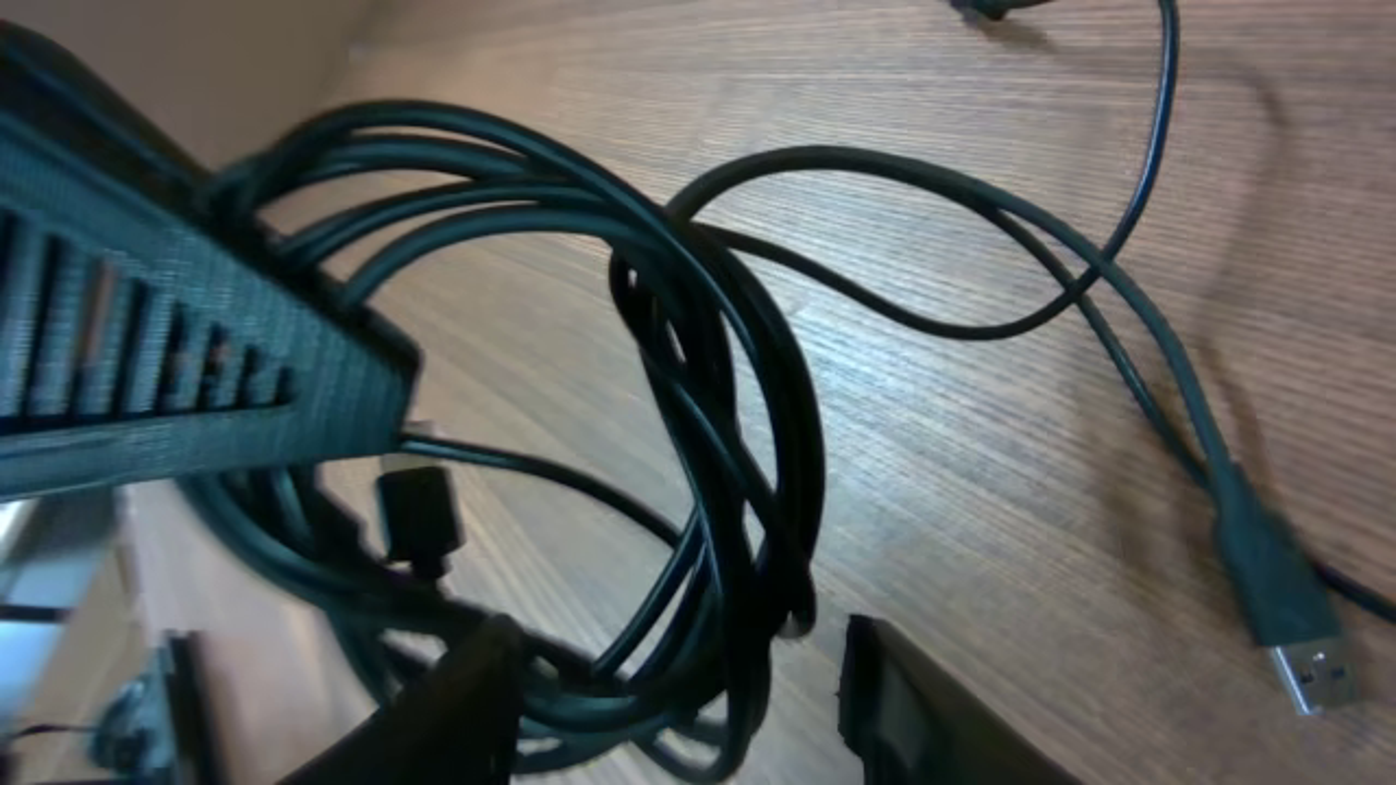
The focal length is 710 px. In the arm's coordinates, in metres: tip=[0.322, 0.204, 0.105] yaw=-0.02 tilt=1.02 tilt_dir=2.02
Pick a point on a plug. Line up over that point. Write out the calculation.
Plug: pixel (1281, 596)
Spot straight below the gripper: (724, 655)
Error right in the image ≈ 0.070 m
Error up in the image ≈ 0.015 m
Image right, in the arm's axes = (cos(yaw), sin(yaw)) = (cos(-0.02), sin(-0.02)) = (1.000, -0.020)
Image up, in the arm's axes = (-sin(yaw), cos(yaw)) = (0.020, 1.000)
Move = error right · image right + error up · image up = 0.070 · (1.000, -0.020) + 0.015 · (0.020, 1.000) = (0.070, 0.014) m
Goal = tip + move = (0.322, 0.204) + (0.070, 0.014) = (0.392, 0.218) m
Length of the move = √(0.070² + 0.014²) = 0.071 m
Lined up to begin with (within 0.02 m)? 0.071 ≥ 0.02, so no
